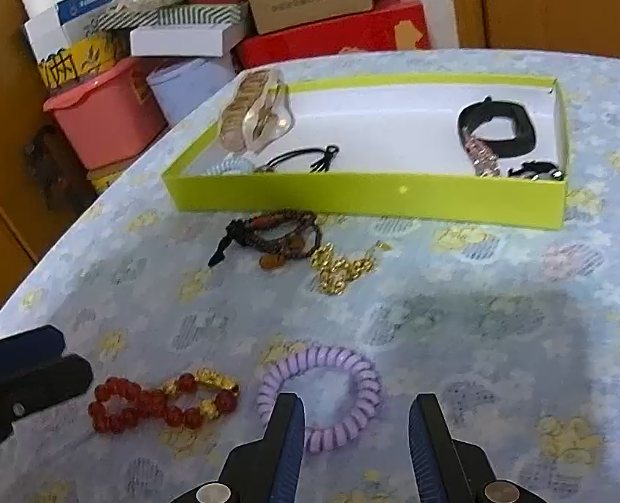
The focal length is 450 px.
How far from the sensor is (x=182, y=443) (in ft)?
0.62

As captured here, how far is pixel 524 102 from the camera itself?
1.039ft

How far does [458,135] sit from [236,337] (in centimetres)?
21.8

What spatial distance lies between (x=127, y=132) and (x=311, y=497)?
0.94 metres

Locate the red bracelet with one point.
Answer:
[157, 401]

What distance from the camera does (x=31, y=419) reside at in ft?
0.73

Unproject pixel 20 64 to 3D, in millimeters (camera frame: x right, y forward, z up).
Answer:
(-663, 805, 437)

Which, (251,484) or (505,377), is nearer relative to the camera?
(251,484)

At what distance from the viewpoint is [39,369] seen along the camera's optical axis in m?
0.16

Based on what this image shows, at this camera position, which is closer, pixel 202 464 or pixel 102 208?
pixel 202 464

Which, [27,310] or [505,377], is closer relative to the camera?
[505,377]

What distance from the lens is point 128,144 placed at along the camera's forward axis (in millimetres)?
943

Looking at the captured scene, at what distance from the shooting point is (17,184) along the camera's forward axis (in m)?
0.81

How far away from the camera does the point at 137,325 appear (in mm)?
260

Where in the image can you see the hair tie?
[326, 397]

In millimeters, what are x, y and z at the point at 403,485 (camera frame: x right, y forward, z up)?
(34, 149, -87)

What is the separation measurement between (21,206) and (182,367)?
2.721 feet

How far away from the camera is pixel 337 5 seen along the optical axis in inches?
32.46

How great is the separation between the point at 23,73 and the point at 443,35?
3.238 ft
